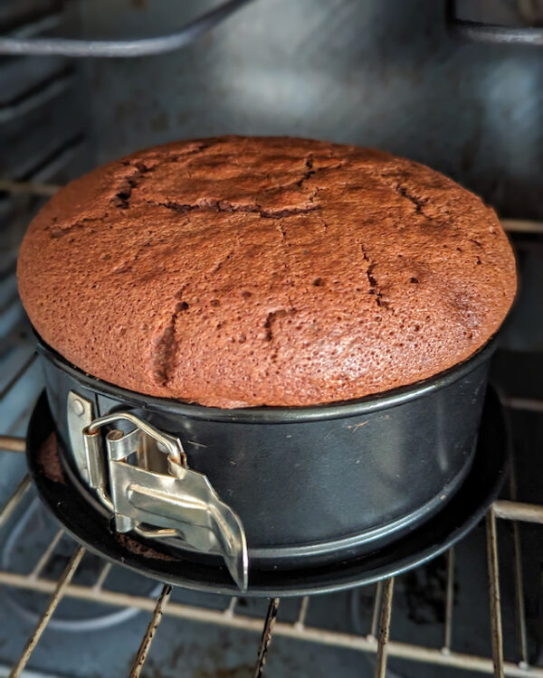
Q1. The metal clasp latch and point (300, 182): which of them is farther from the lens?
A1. point (300, 182)

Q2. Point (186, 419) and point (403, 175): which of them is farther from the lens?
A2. point (403, 175)

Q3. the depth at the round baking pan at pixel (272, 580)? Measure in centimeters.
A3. 52 centimetres

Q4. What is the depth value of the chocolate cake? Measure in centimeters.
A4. 51 centimetres

